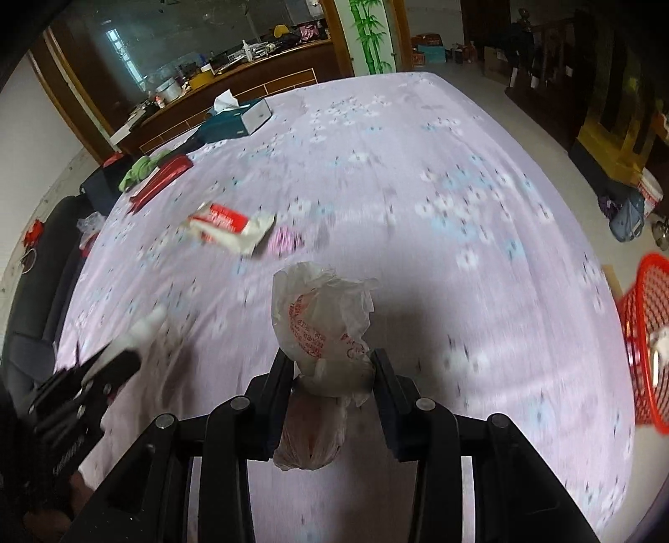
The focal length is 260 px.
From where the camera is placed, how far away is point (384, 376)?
90 mm

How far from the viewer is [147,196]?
411 millimetres

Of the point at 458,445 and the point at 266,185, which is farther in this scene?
the point at 266,185

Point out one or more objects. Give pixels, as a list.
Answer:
- red plastic mesh basket (648,347)

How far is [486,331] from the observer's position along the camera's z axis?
16.3cm

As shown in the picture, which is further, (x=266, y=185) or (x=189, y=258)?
(x=266, y=185)

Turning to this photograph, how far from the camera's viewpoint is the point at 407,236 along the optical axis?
22.1 centimetres

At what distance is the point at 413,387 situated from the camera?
3.30 inches

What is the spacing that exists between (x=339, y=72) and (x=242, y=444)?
1137mm

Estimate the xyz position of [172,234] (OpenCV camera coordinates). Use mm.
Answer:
(-233, -81, 323)

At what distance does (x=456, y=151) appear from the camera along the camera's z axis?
0.868ft

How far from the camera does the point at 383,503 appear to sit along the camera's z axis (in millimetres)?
125

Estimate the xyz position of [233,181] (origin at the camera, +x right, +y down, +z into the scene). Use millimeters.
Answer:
(-144, -162, 343)

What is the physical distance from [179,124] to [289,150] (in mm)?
958

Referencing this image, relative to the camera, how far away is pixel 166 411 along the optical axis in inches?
7.60

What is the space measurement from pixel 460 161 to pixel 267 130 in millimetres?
350

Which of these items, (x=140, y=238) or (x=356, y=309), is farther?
(x=140, y=238)

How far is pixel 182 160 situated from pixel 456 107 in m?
0.546
